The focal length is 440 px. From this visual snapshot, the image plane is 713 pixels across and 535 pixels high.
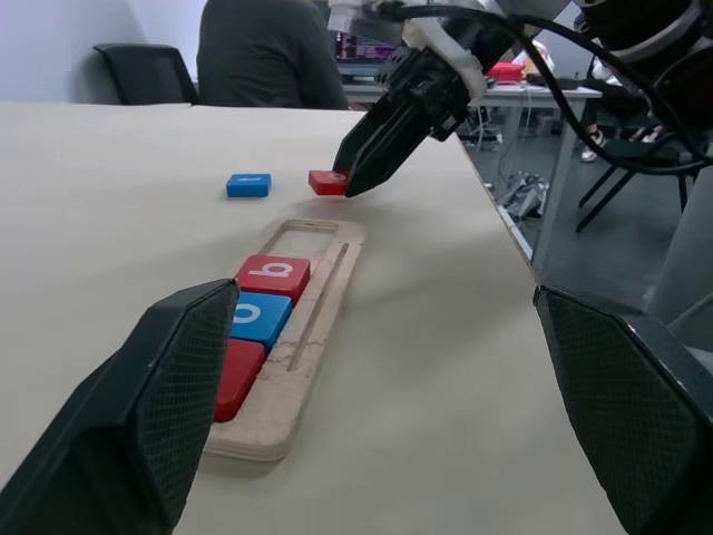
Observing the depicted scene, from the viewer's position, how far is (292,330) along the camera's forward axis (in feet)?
0.508

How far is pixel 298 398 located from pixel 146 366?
0.074 metres

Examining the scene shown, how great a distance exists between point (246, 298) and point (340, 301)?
3.7cm

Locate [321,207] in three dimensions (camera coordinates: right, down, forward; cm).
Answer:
(-1.9, -4.4, 28.2)

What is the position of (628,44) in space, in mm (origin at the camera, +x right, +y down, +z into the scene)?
(156, -130, 236)

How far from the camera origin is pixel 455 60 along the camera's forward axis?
0.752 ft

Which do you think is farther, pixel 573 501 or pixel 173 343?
pixel 573 501

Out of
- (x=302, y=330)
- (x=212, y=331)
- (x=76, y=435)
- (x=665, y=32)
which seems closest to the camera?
(x=76, y=435)

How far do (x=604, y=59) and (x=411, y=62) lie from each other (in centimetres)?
10.4

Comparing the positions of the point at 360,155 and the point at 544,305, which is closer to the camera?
the point at 544,305

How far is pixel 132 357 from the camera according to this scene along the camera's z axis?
0.061 m

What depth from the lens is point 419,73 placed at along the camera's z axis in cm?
23.8

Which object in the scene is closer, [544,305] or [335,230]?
[544,305]

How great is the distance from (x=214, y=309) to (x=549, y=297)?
2.66 inches

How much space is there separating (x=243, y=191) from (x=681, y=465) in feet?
0.929

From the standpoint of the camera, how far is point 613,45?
0.790ft

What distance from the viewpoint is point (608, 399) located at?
0.227ft

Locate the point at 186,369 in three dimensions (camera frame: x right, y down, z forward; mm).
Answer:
(-25, 14, 67)

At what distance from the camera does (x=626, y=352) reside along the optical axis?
6.5cm

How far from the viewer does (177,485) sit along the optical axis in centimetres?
6.5

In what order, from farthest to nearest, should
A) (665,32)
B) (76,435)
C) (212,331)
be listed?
(665,32), (212,331), (76,435)

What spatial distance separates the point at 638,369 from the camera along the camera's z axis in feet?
0.204

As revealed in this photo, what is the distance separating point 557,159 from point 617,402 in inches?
53.57
